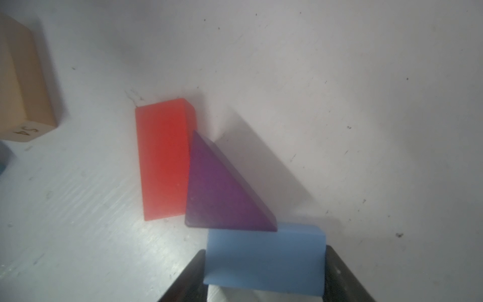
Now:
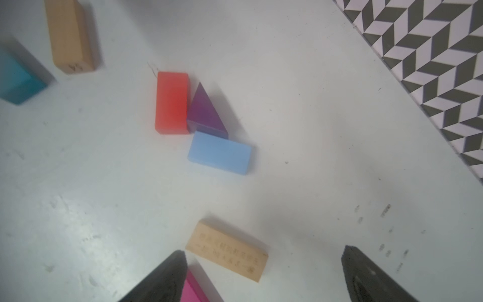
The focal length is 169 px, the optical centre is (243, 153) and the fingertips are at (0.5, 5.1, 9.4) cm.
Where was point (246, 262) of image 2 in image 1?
out of view
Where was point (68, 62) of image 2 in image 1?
[10, 129]
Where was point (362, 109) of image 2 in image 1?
out of view
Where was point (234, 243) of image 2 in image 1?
out of view
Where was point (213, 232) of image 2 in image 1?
out of view
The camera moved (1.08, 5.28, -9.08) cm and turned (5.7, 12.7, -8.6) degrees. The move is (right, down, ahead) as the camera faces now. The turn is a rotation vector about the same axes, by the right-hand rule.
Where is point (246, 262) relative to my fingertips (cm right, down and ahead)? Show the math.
In image 1: out of view, so can't triangulate
Depth by eye ≈ 15.6 cm
Right of the camera ≈ 0.2 cm
Down from the camera ≈ 9.4 cm
From the fingertips = (right, down, depth) − fingertips = (0.2, 9.4, 15.6) − (0.5, 5.1, 9.4) = (-0.3, 4.3, 6.2) cm
Between the fingers? no
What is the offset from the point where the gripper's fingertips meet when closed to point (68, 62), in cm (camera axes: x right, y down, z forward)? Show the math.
In image 1: (10, 129)
Lens distortion: small
With the camera's turn undone = (10, 129) rotated by (-5.7, -12.7, 8.6) degrees = (-130, 86)
Parallax in x = -130 − 68 = -198 px
Pixels from centre = -130 − 243 = -373 px
Depth = (focal length × move right − pixels from centre × move ahead) / parallax = (169 × 1.08 − (-373) × (-9.08)) / (-198) = (182.52 − 3386.84) / (-198) = -3204.32 / (-198) = 16.2 cm
Right of the camera ≈ -16.9 cm
Down from the camera ≈ -8.1 cm
From the fingertips = (right, down, depth) − fingertips = (-16.9, -8.1, 16.2) − (0.5, 5.1, 9.4) = (-17.4, -13.2, 6.8) cm
Between the fingers? no
